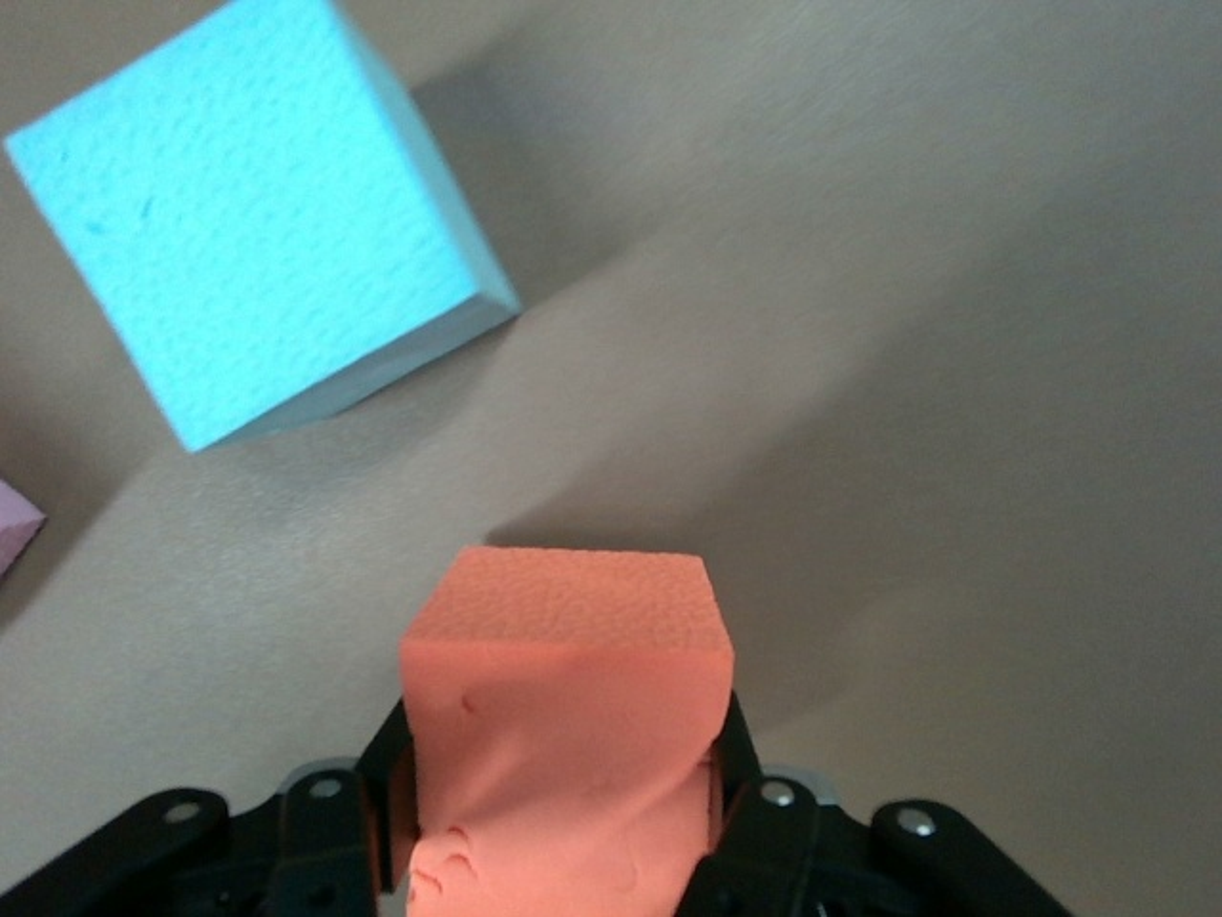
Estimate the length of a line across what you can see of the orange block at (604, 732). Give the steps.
True size ≈ 5.4 cm
Edge pixels: (413, 732), (716, 732)
Size in pixels = 716 - 413 = 303 px
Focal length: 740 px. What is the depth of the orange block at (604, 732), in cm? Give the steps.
Depth = focal length * true size / size in pixels = 740 * 5.4 / 303 = 13.2 cm
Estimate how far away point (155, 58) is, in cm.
11.9
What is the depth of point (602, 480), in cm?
19.1
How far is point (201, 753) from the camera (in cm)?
20.5
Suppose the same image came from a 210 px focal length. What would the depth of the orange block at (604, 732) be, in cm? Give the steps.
Depth = focal length * true size / size in pixels = 210 * 5.4 / 303 = 3.7 cm
